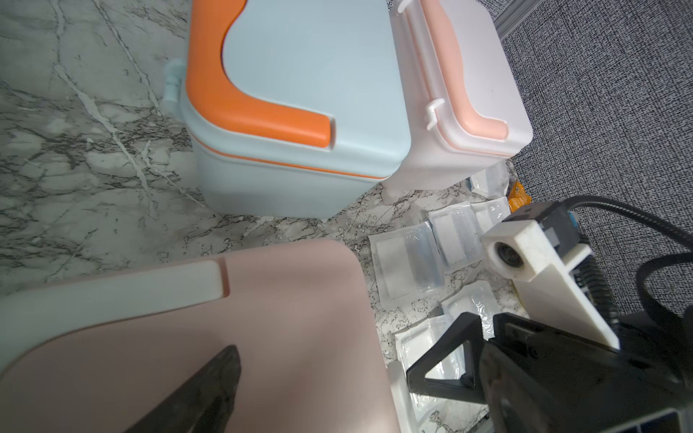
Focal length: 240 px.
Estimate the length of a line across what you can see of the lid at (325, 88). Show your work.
Real span ≈ 14.4 cm
Edges: (186, 88), (401, 88)
Apparent span = 401 - 186 = 215 px
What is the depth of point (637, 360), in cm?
10.4
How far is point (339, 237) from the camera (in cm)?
30.4
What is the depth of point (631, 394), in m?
0.095
